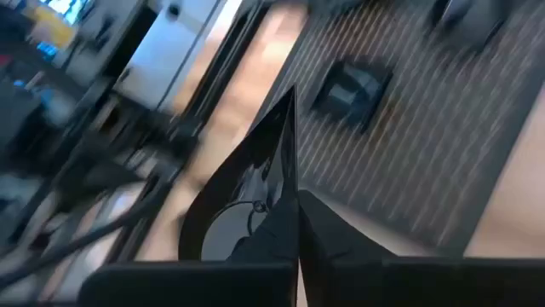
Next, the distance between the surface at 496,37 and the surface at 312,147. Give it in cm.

15.4cm

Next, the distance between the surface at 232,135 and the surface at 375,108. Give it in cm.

34.8cm

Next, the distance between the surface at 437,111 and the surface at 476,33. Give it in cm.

6.4cm

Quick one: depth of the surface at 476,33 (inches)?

7.9in

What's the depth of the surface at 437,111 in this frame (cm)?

19.9cm

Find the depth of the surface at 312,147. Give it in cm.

25.1cm

